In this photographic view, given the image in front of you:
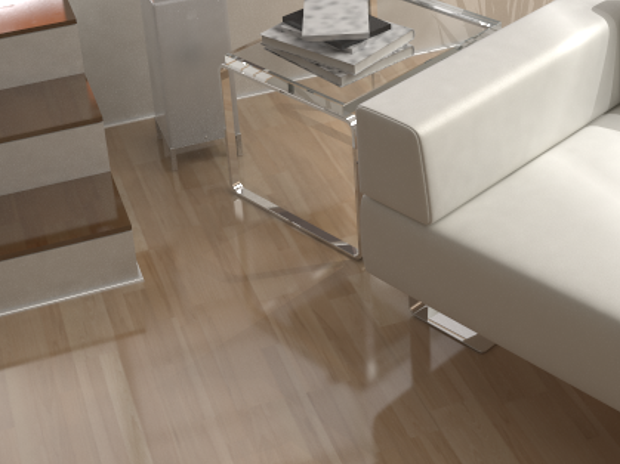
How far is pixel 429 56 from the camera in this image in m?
2.99

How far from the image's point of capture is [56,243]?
9.52ft

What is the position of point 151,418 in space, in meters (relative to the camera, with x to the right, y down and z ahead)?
(-0.31, 0.36, 2.64)

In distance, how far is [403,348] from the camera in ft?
9.10

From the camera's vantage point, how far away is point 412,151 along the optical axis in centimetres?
239

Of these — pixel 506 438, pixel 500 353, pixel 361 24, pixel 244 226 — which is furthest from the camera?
pixel 244 226

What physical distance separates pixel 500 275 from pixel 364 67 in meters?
0.73

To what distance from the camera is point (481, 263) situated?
2.39 m

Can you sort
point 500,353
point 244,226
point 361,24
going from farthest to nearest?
1. point 244,226
2. point 361,24
3. point 500,353

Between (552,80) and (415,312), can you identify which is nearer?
(552,80)

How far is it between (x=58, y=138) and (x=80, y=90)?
0.18 m

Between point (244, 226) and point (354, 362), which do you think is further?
point (244, 226)

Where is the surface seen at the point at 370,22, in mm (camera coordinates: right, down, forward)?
(141, -481, 2968)

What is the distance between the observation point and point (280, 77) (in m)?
2.95

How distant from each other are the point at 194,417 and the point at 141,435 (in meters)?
0.11

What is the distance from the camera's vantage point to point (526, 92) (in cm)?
254

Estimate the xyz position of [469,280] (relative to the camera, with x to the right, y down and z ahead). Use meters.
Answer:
(0.29, 0.08, 2.43)

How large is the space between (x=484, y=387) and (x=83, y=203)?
1.01 metres

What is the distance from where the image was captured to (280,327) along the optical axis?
2.85 m

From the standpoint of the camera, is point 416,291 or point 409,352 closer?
point 416,291

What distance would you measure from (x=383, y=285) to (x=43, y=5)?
113 centimetres

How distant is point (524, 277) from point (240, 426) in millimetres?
654

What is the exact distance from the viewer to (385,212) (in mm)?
2537
